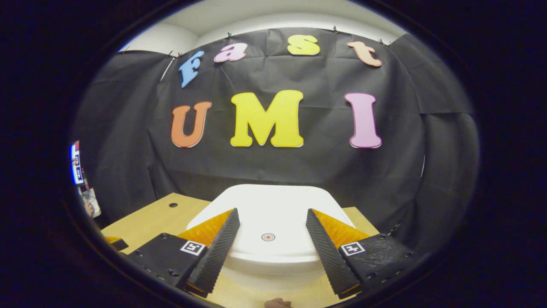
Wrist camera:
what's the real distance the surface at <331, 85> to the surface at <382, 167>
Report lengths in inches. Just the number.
20.5
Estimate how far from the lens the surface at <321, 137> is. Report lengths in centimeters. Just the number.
57.0
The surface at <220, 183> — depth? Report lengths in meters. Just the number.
0.674
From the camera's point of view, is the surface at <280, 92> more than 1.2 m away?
Nope.
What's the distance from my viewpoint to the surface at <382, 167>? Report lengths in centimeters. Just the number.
52.7
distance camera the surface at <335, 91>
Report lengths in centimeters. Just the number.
52.7
